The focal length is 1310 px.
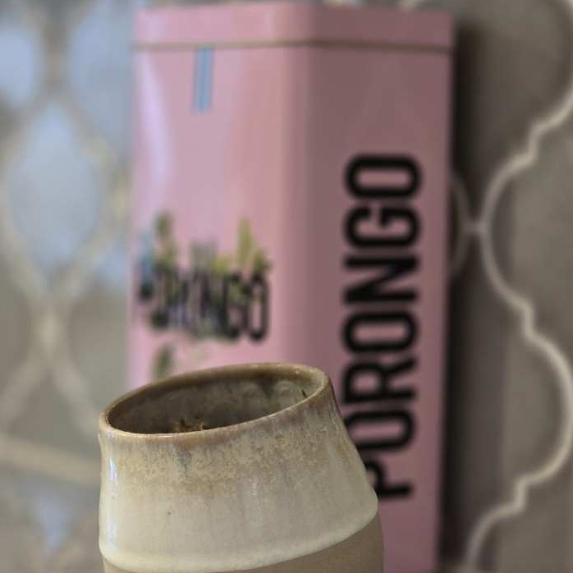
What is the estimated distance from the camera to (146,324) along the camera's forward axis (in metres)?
0.79

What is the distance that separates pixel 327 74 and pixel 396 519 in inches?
10.0

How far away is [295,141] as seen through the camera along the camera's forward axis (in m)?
0.71

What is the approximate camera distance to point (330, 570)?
0.53 meters

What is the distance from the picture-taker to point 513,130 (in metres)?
0.74

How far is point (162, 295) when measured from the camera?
78cm

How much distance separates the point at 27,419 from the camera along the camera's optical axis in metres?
1.09

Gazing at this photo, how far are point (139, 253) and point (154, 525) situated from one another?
0.29 meters

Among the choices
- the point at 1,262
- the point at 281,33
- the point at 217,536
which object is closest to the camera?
the point at 217,536

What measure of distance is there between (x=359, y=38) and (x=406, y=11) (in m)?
0.03

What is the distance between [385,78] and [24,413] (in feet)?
1.68

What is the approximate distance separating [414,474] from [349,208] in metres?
0.16

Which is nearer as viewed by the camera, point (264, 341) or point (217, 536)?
point (217, 536)

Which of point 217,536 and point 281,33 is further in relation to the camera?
point 281,33

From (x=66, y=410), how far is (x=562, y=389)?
1.56ft

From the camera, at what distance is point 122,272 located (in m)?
1.00

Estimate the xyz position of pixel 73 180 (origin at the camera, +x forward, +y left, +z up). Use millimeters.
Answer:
(1036, 168, 84)

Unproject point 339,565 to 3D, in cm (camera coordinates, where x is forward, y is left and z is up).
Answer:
(53, -2, -11)

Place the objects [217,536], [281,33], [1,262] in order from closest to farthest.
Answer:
[217,536] < [281,33] < [1,262]

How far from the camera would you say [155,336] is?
78 centimetres

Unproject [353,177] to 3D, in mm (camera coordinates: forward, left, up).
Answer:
(721, -37, 60)

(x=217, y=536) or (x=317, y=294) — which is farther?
(x=317, y=294)

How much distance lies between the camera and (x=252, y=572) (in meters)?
0.52
